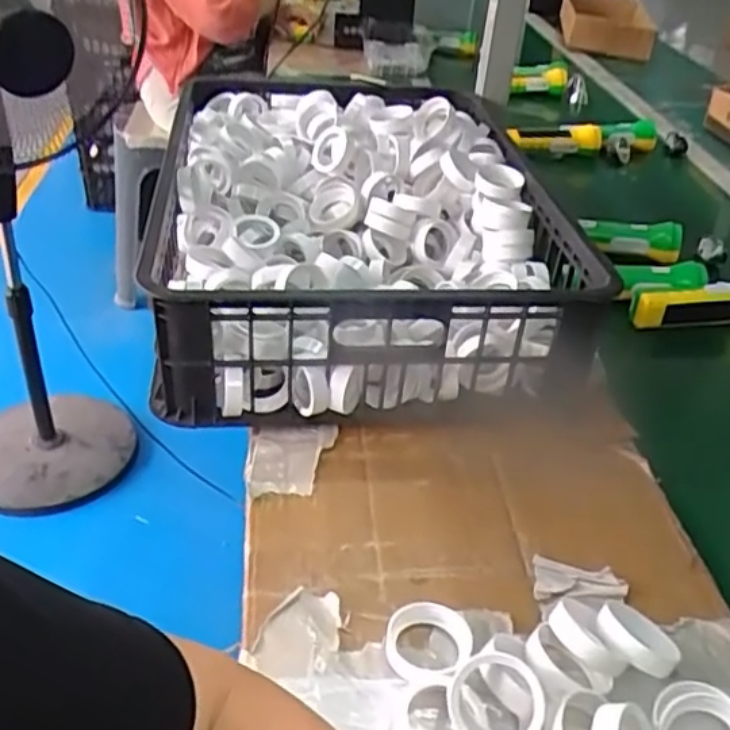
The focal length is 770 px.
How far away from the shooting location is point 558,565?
55.4cm

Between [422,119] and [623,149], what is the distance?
1.678ft

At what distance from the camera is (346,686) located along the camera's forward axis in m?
0.47

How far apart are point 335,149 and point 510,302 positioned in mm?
362

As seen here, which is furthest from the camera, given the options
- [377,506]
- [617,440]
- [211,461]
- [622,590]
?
[211,461]

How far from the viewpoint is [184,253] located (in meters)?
0.75

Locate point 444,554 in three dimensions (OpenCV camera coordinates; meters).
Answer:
(0.057, 0.137, 0.554)

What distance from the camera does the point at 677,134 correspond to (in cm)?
136.7

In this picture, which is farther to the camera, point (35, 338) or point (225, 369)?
point (35, 338)

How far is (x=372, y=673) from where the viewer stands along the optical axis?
18.89 inches

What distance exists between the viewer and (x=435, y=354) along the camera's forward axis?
0.65m

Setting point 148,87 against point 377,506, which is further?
point 148,87

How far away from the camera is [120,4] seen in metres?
1.81

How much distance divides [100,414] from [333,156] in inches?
41.94

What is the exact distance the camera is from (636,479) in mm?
640

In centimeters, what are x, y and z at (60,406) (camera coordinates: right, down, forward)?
(-67.8, 9.2, 170.9)

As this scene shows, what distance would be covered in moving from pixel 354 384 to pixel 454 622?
0.22 meters

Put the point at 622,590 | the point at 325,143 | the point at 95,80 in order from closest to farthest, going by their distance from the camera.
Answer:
the point at 622,590, the point at 325,143, the point at 95,80

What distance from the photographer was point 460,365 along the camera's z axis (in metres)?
0.65

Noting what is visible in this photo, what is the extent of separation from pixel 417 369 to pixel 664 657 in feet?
0.95

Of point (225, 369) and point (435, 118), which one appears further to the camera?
point (435, 118)

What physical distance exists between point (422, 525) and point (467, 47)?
57.51 inches

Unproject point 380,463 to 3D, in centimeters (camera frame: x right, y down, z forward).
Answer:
(1.3, 8.1, 63.9)
